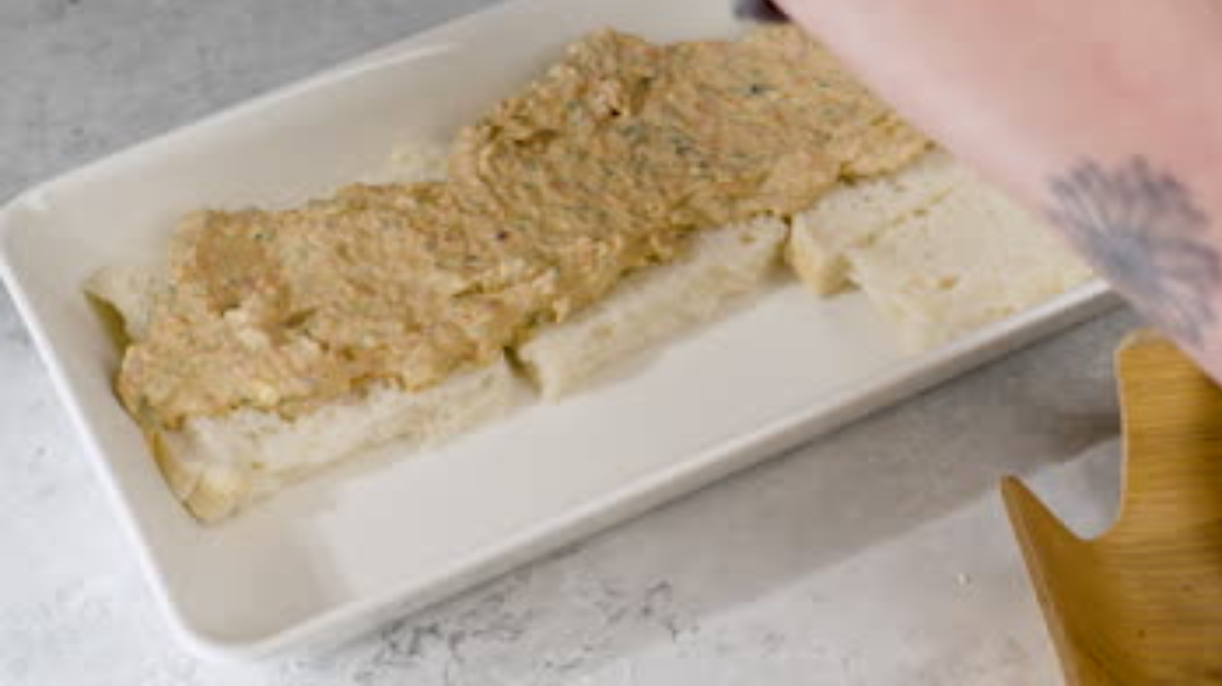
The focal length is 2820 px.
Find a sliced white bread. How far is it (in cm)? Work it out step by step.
Pixel: (302, 439)
Edges: (155, 432), (526, 397)
Size in pixels = √((526 − 155)² + (432 − 397)²) = 373 px
Real size ≈ 9.5 cm
Distance from the camera = focal length × real size ÷ size in pixels = 2820 × 9.5 ÷ 373 = 71.8 cm
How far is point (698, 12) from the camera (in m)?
0.81
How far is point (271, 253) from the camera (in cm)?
74.1
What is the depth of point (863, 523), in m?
0.74
